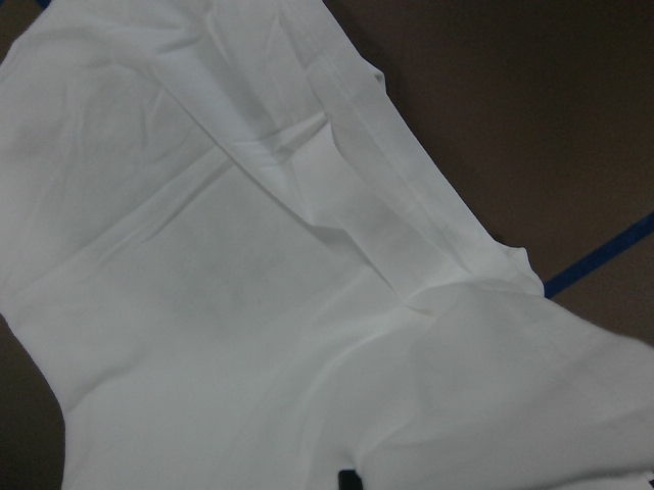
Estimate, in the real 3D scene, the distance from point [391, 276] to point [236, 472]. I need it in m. 0.181 meters
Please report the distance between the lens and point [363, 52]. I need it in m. 0.293 meters
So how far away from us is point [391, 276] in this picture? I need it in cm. 31.3 centimeters
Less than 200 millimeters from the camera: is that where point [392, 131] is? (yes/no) No
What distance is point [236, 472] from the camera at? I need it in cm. 34.0 centimeters
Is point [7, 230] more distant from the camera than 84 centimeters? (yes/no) No
